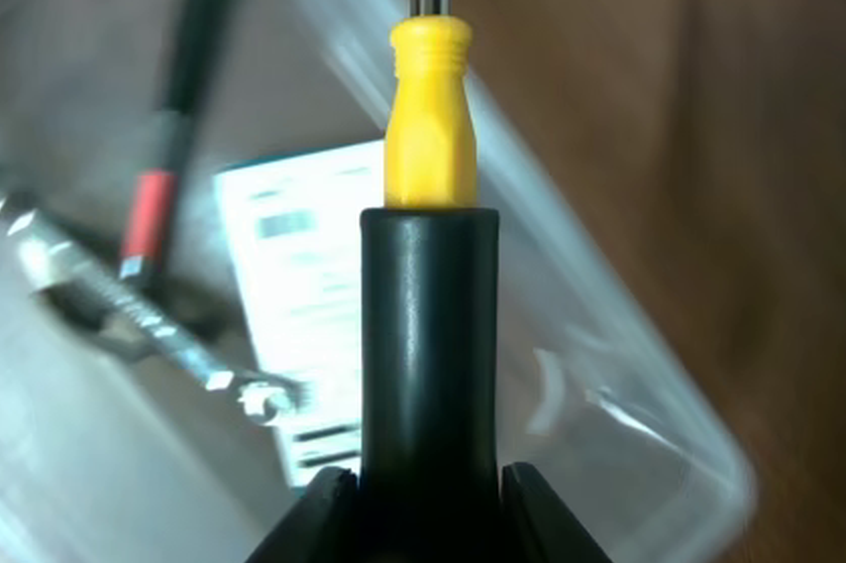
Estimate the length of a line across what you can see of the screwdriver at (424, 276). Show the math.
True span: about 1.8 cm
Edges: (362, 276), (495, 276)
Apparent span = 495 - 362 = 133 px
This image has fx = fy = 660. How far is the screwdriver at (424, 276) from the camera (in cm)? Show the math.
Distance from the camera = focal length * true span / apparent span = 660 * 1.8 / 133 = 8.9 cm
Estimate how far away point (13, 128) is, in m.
0.273
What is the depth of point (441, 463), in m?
0.083
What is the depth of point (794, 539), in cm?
31.2
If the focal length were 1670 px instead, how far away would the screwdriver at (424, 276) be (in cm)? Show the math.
Distance from the camera = focal length * true span / apparent span = 1670 * 1.8 / 133 = 22.6 cm
